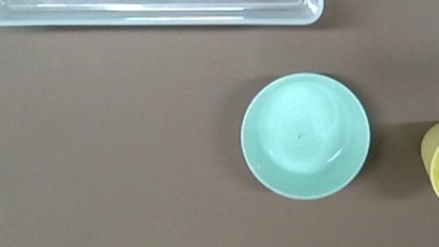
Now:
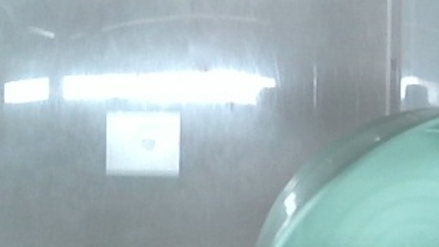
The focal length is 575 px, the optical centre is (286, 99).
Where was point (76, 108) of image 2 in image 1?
out of view
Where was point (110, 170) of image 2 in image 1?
out of view
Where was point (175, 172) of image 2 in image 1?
out of view
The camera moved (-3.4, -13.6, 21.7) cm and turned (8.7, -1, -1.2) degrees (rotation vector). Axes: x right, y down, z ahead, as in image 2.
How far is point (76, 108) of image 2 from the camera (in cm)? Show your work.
Match in image 1: out of view, so can't triangulate
Estimated depth ≈ 34.2 cm
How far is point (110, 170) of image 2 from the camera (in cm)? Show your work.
Match in image 1: out of view, so can't triangulate
Estimated depth ≈ 34.2 cm
